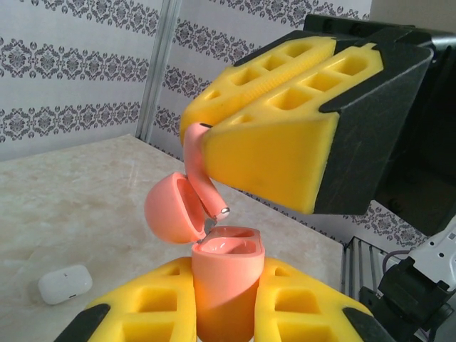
The straight-line distance between the white case at (64, 283) and the coral charging case at (226, 281) is 36.6 cm.
The span of the white case at (64, 283) from edge to edge is 4.2 cm.
Comparing the coral charging case at (226, 281) and the white case at (64, 283), the more distant object is the white case.
